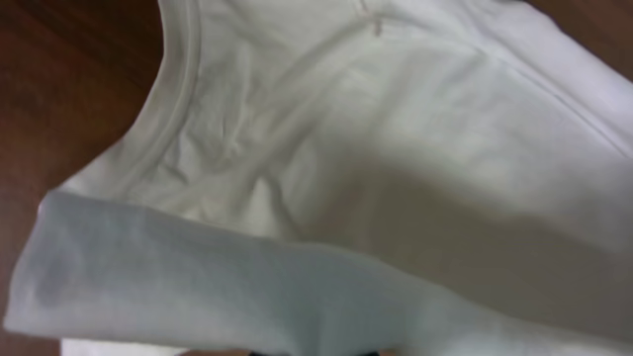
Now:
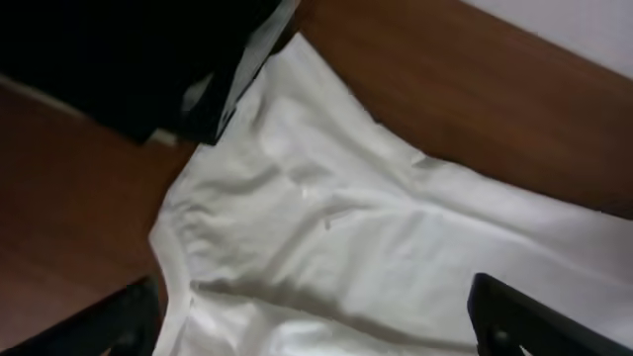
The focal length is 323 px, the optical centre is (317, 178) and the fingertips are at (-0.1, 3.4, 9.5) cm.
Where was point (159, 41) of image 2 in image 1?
out of view
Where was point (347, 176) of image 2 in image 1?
out of view
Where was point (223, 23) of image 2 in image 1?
out of view
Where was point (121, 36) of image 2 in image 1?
out of view
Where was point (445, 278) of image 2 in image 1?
[499, 138]
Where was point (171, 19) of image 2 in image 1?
out of view
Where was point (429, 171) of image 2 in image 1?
[503, 6]
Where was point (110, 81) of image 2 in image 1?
out of view
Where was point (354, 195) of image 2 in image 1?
[415, 9]
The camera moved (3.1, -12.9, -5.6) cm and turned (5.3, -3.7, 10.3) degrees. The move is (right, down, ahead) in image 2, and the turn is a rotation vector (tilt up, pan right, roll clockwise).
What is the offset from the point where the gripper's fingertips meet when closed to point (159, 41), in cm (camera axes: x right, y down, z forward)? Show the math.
Same point in image 1: out of view, so can't triangulate
Depth ≈ 24.4 cm
Right of the camera ≈ -12.1 cm
Down from the camera ≈ -10.6 cm
Offset = (right, down, depth) - fingertips = (-12.1, -10.6, 24.4) - (-0.1, 3.4, 9.5) = (-12.0, -14.0, 14.9) cm
Would the fingertips close on that exact spot? no
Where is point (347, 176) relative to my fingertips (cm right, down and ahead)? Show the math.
Same point in image 1: out of view, so can't triangulate
Depth ≈ 30.4 cm
Right of the camera = (x - centre x) × depth / focal length = (347 - 317) × 30.4 / 323 = 2.8 cm
Down from the camera = (y - centre y) × depth / focal length = (176 - 178) × 30.4 / 323 = -0.2 cm
Offset = (right, down, depth) - fingertips = (2.8, -0.2, 30.4) - (-0.1, 3.4, 9.5) = (2.9, -3.6, 20.9) cm
Would the fingertips close on that exact spot? no
